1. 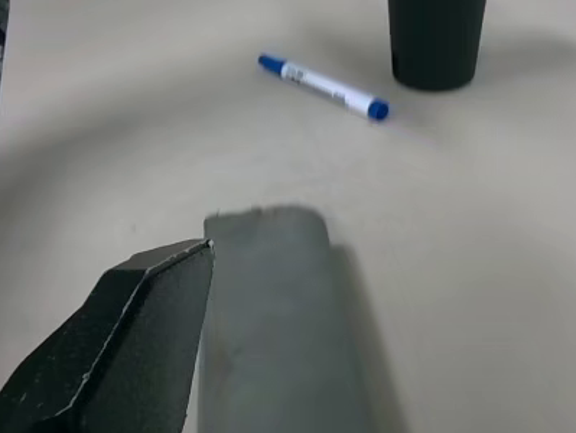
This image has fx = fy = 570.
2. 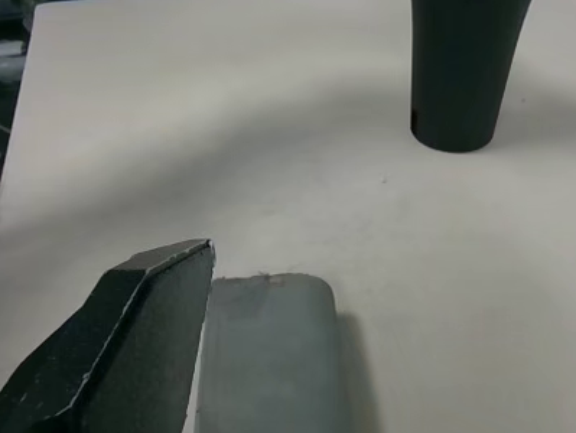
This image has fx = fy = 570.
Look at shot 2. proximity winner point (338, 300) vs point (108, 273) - Point (108, 273).
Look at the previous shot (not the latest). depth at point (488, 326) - 22.8 centimeters.
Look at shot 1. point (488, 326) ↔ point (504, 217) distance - 7.0 centimeters.
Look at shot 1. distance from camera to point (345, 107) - 37.1 centimeters.
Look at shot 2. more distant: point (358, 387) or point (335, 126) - Point (335, 126).
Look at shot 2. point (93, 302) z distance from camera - 7.5 centimeters.
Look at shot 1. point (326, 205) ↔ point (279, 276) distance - 6.4 centimeters.
